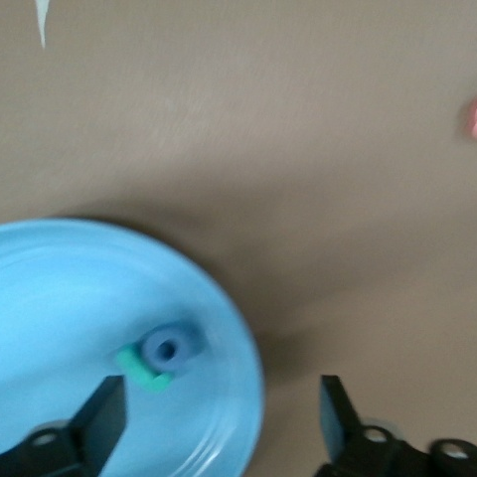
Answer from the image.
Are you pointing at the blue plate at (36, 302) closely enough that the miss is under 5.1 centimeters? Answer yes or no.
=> no
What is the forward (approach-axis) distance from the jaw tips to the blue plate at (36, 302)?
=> 3.8 centimeters
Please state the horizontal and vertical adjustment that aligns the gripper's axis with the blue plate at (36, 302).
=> 10.0 centimeters to the left, 2.8 centimeters up
